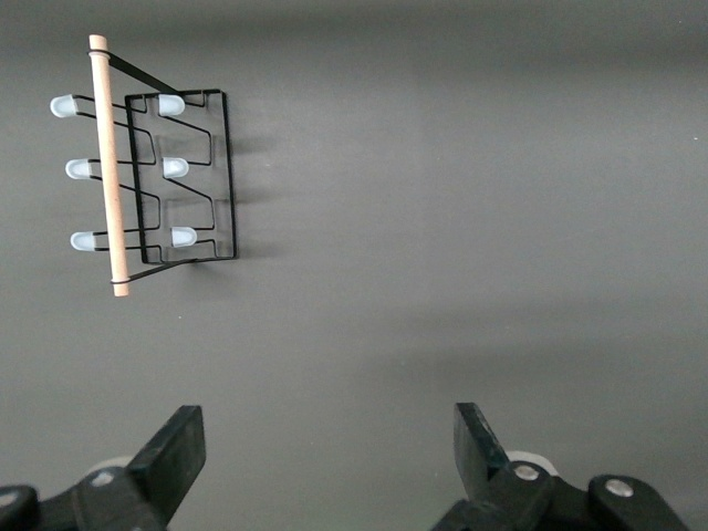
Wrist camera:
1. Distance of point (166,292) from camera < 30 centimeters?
No
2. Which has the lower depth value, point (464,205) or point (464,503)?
Point (464,503)
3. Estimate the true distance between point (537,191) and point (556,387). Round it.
Roughly 29 centimeters
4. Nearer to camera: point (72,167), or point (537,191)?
Point (72,167)
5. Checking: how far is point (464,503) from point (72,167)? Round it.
Roughly 55 centimeters
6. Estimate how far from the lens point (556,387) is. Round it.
Roughly 63 centimeters
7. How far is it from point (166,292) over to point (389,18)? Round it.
Roughly 49 centimeters
